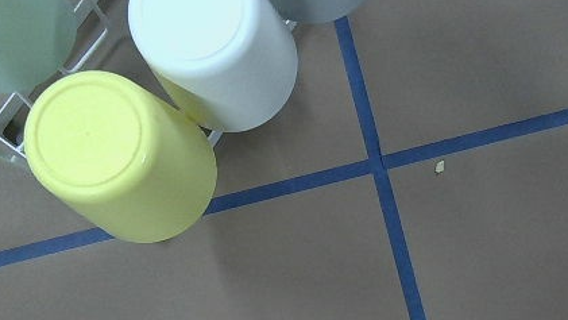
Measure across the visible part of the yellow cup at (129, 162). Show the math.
True size ~ 9.7 cm
Endpoints: (35, 102), (203, 209)
Size in the image = sqrt((203 - 35)**2 + (209 - 102)**2) = 199 px
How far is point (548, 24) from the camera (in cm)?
42.2
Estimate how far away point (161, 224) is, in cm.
31.4
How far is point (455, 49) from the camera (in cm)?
42.3
